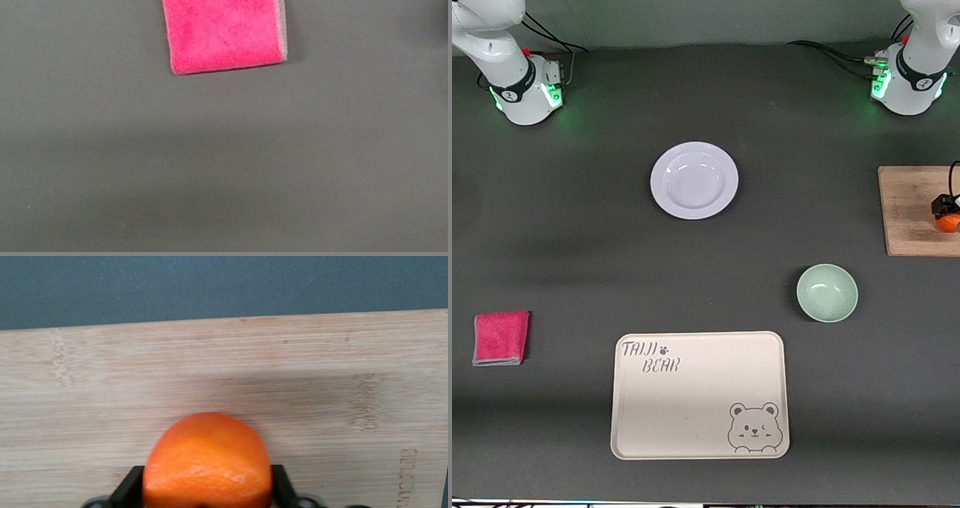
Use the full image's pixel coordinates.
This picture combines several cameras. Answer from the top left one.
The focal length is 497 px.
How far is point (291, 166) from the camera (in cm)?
55.6
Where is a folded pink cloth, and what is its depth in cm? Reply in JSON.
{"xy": [224, 9], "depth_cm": 50.4}
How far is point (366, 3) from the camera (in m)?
0.514
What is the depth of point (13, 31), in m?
0.532
